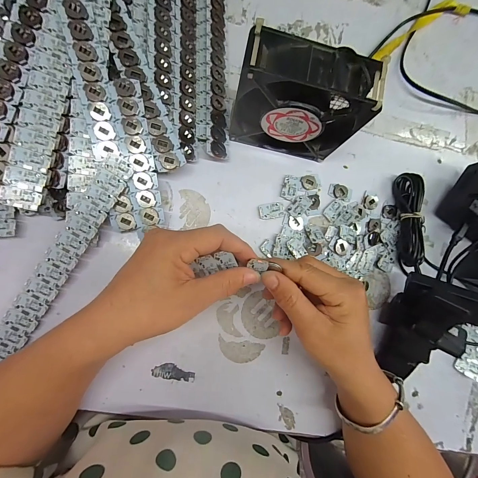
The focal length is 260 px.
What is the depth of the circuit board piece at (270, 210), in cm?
30.9
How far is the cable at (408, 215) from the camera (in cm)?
31.6
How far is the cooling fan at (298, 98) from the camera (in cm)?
26.2
